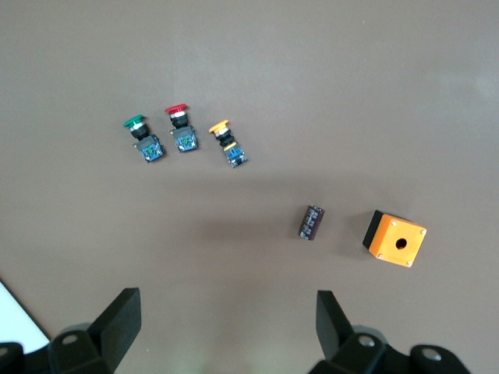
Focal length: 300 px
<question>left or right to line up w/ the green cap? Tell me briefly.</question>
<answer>Going by the photo, left.</answer>
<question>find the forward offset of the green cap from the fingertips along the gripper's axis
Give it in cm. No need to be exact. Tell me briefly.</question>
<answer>About 36cm.</answer>
